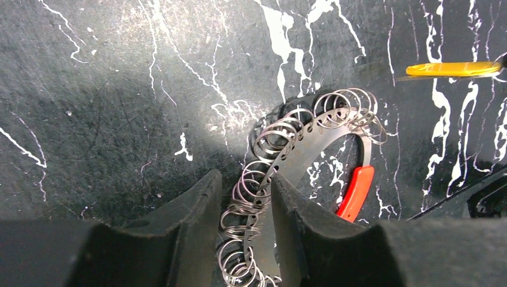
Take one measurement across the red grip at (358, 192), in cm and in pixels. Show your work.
True span ≈ 1.6 cm
Edges: (347, 188), (366, 196)
Apparent span = sqrt((366 - 347)^2 + (196 - 188)^2) = 21 px
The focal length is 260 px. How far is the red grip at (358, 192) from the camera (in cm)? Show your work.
Distance = focal length * true span / apparent span = 260 * 1.6 / 21 = 19.8 cm
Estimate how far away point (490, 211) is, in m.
0.292
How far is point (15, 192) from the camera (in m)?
0.113
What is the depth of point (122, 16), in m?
0.114
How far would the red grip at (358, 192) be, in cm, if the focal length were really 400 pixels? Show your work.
Distance = focal length * true span / apparent span = 400 * 1.6 / 21 = 30.5 cm
